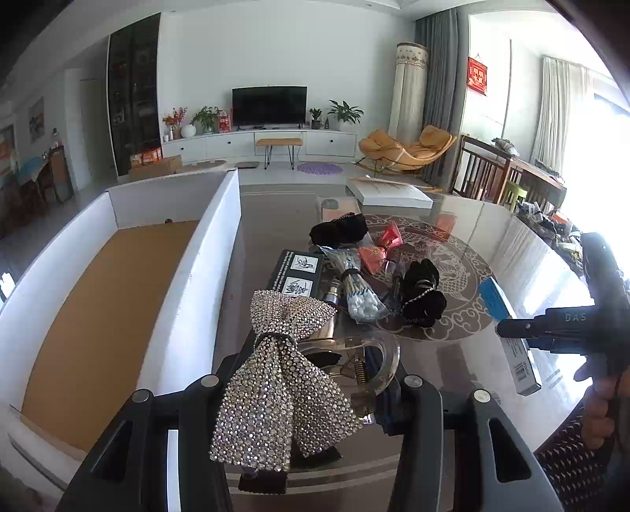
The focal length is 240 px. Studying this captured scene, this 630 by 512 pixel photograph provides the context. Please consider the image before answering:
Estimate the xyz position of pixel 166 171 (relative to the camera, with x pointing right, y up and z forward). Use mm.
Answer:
(-1654, 1188, 2276)

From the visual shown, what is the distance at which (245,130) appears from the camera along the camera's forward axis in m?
2.488

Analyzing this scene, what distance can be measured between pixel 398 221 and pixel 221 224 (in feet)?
1.224

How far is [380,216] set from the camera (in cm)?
51.0

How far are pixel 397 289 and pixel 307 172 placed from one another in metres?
2.363

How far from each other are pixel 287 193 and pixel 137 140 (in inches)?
126.36

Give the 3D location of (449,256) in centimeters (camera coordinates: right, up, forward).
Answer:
(26.7, 3.3, 40.8)

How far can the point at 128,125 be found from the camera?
2.095m

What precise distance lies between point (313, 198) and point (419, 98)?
8.945 ft

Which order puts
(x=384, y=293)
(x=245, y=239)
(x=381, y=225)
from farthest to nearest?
(x=381, y=225), (x=245, y=239), (x=384, y=293)

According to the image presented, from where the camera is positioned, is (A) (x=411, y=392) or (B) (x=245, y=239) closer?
(A) (x=411, y=392)

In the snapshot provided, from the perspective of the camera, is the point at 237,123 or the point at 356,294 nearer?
the point at 356,294

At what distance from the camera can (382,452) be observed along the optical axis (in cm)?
16.7

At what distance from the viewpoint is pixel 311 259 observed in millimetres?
320

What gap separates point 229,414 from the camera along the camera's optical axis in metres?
0.064

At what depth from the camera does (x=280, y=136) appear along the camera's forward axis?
8.144 ft

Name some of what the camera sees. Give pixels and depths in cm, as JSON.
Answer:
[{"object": "white box", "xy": [197, 276], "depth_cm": 20.0}, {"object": "wooden chair", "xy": [484, 173], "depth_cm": 180.0}, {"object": "rhinestone bow hair clip", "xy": [276, 378], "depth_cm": 8.0}, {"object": "black box", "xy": [295, 272], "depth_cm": 29.8}, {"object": "flat white carton", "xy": [394, 193], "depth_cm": 57.1}]

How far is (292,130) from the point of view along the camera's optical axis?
96.98 inches
